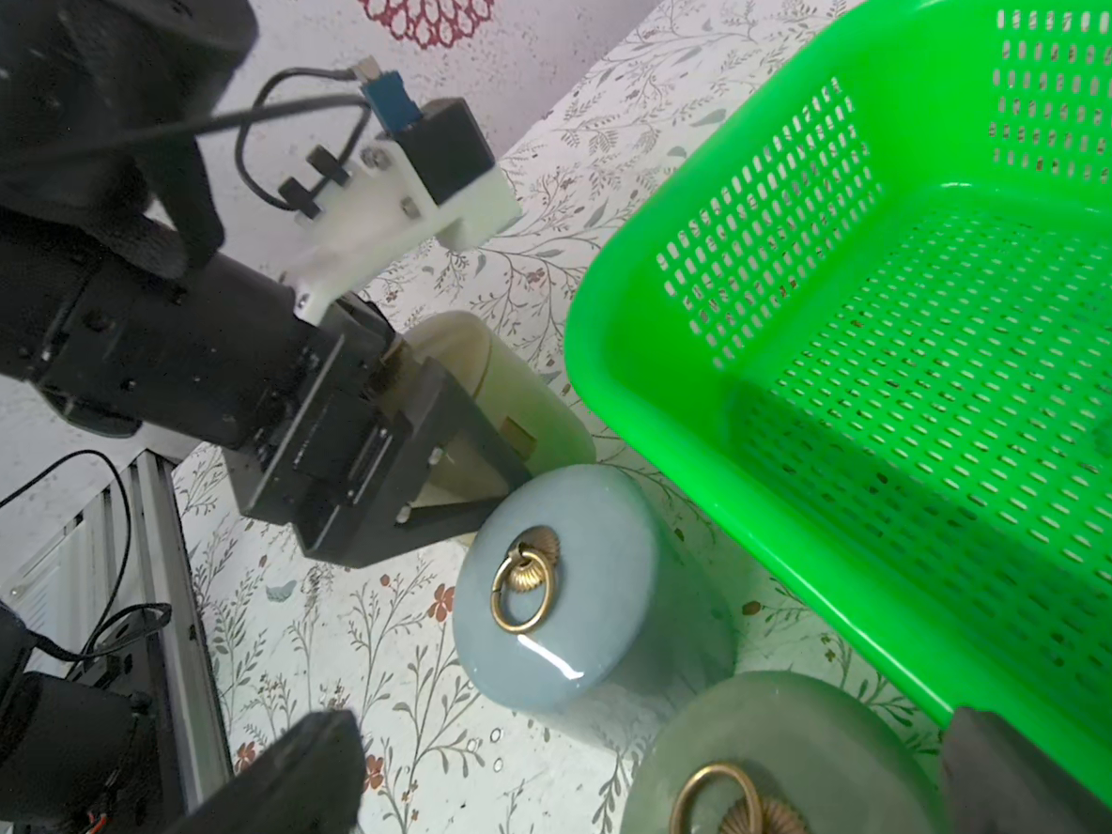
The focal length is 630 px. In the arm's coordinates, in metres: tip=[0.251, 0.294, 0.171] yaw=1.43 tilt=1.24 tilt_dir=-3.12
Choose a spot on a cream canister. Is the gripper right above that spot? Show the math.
Cream canister: pixel (486, 371)
Spot straight below the gripper: (770, 830)
Error right in the picture ≈ -0.088 m
Error up in the picture ≈ 0.142 m
Picture right, in the arm's axes = (cos(yaw), sin(yaw)) = (cos(1.43), sin(1.43)) = (0.140, 0.990)
Picture up, in the arm's axes = (-sin(yaw), cos(yaw)) = (-0.990, 0.140)
Move = error right × picture right + error up × picture up = -0.088 × (0.140, 0.990) + 0.142 × (-0.990, 0.140) = (-0.153, -0.067) m
Goal = tip + move = (0.251, 0.294) + (-0.153, -0.067) = (0.098, 0.227) m
Length of the move = √((-0.153)² + (-0.067)²) = 0.167 m
Lined up (within 0.02 m)? 0.167 ≥ 0.02, so no
